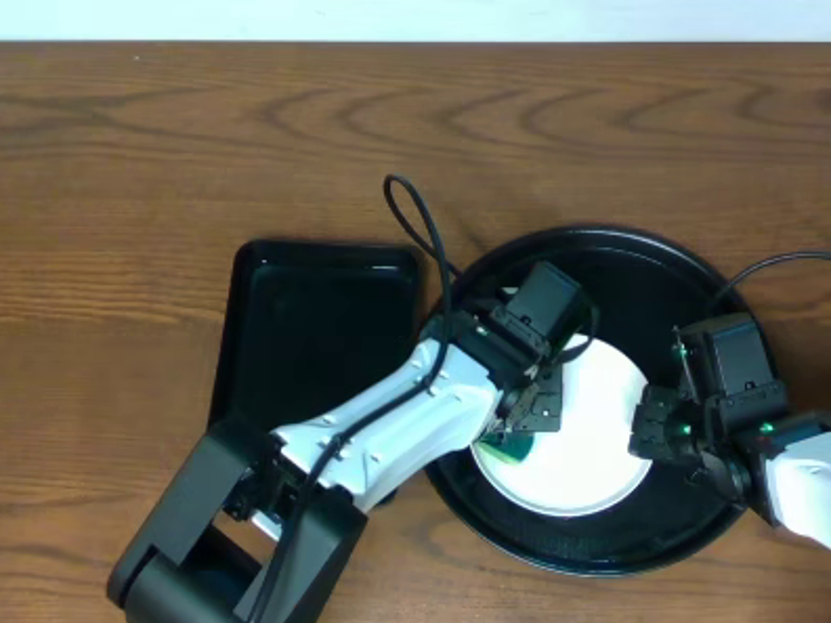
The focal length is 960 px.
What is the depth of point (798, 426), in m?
0.664
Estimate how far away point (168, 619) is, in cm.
47.8
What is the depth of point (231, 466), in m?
0.471
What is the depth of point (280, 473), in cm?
49.1
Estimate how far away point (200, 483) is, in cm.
47.5
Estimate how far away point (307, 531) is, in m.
0.459
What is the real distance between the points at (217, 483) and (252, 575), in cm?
5.5
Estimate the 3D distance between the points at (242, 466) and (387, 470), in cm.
8.5
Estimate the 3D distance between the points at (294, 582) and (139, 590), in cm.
8.6
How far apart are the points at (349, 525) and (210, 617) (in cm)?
8.5
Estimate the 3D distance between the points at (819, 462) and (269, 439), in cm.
34.8
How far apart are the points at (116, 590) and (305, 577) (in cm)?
10.7
